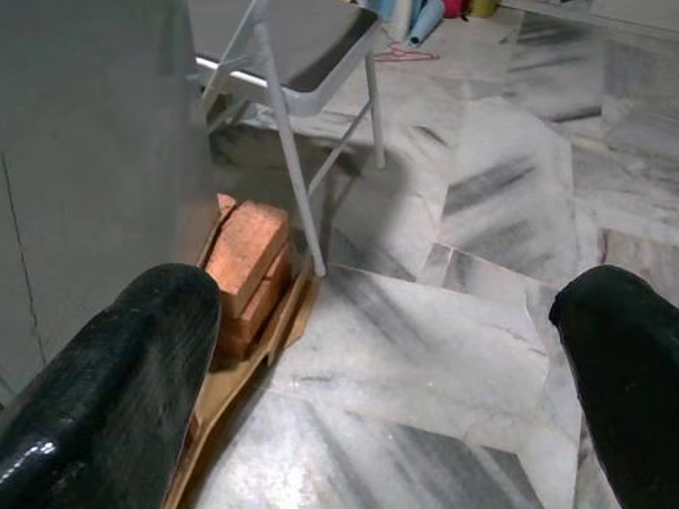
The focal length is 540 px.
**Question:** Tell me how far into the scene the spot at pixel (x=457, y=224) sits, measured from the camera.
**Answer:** 120.8 centimeters.

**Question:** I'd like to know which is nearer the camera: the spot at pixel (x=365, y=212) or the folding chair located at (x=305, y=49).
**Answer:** The folding chair located at (x=305, y=49).

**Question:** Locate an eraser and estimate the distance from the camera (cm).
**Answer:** Not in the image.

